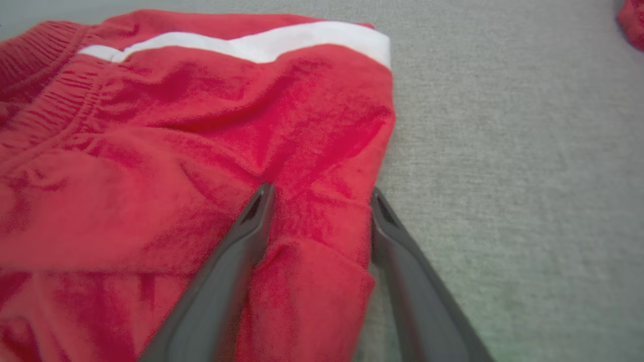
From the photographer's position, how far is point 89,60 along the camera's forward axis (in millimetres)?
106

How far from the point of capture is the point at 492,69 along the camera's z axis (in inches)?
4.87

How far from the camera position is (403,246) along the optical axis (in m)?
0.074

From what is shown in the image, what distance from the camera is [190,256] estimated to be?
0.081 metres

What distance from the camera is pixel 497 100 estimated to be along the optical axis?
4.41 inches

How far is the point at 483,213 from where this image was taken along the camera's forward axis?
0.284ft

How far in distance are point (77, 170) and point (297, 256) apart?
91mm

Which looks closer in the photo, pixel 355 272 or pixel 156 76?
pixel 355 272

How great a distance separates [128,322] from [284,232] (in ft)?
0.183

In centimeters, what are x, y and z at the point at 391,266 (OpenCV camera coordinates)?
(2.1, 2.6, 7.3)

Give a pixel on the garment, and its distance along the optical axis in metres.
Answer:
[176, 150], 0.097 metres

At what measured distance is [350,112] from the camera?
0.322 ft

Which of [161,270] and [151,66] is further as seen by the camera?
[151,66]

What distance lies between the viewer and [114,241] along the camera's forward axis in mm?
78

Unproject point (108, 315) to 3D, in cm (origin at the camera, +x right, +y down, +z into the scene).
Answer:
(-6.8, 4.4, 7.6)

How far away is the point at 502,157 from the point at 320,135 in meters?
0.073

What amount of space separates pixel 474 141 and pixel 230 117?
103 mm
